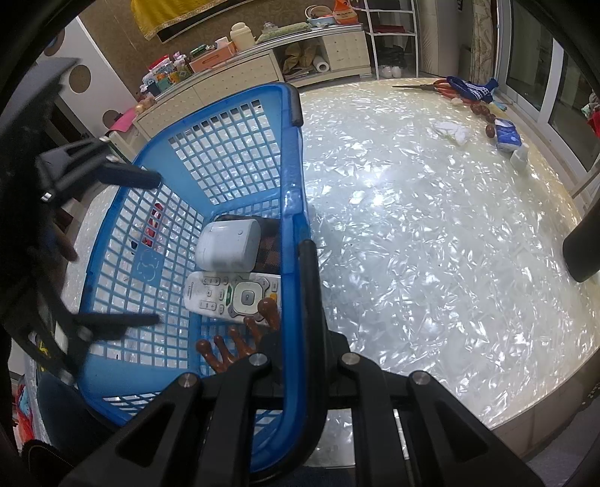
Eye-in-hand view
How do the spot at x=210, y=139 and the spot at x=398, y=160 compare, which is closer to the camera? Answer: spot at x=210, y=139
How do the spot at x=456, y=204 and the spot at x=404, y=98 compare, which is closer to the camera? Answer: spot at x=456, y=204
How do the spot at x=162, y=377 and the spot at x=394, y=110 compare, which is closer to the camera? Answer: spot at x=162, y=377
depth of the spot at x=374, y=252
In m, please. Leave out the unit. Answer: 0.225
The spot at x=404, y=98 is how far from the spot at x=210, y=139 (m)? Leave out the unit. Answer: 0.362
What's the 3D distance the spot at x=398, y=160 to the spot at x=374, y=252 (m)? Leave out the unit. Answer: 0.142
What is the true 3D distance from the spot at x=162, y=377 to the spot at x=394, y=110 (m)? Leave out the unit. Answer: 0.493
